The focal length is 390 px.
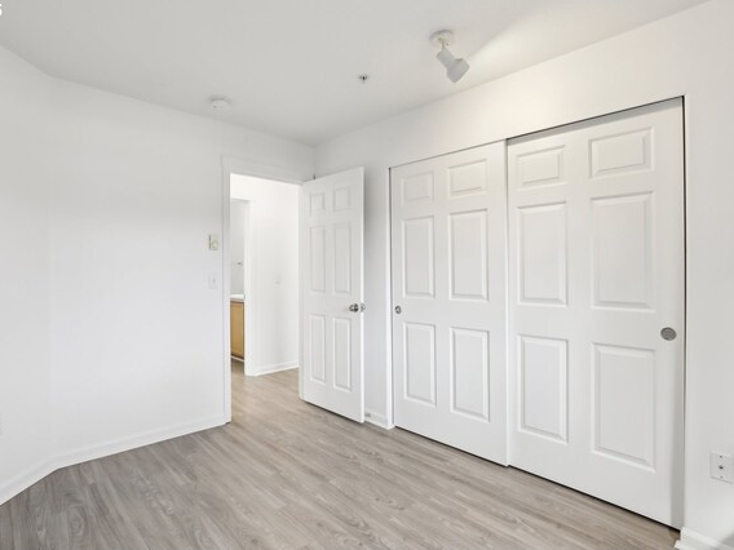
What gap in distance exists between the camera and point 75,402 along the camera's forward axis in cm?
244

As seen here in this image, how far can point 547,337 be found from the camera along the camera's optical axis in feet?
7.51

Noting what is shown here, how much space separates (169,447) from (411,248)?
224cm

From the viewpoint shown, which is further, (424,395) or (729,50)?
(424,395)

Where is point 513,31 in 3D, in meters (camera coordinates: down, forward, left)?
(-1.21, 1.96, -0.73)

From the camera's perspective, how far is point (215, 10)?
69.4 inches

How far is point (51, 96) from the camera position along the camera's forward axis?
7.66 feet

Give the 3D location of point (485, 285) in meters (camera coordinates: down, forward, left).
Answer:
(0.07, 2.52, -0.76)

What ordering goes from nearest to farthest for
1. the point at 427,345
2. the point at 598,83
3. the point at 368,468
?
the point at 598,83 < the point at 368,468 < the point at 427,345

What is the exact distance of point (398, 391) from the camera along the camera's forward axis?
3059 mm

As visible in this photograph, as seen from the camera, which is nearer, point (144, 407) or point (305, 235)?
point (144, 407)

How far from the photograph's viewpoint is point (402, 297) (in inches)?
119

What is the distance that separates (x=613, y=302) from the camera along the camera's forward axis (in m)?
2.05

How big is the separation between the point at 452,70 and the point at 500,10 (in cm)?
31

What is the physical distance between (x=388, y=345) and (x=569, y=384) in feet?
4.31

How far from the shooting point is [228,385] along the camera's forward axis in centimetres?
315

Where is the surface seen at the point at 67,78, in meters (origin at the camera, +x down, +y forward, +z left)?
(-1.22, 2.35, 1.85)

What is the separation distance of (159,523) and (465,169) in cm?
264

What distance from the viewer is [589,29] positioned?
194 cm

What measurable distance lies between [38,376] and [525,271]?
2972mm

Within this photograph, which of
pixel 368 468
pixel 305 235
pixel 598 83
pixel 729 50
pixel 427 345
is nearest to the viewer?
pixel 729 50

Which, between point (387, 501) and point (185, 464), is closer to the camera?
point (387, 501)

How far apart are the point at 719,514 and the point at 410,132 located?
2.69 meters
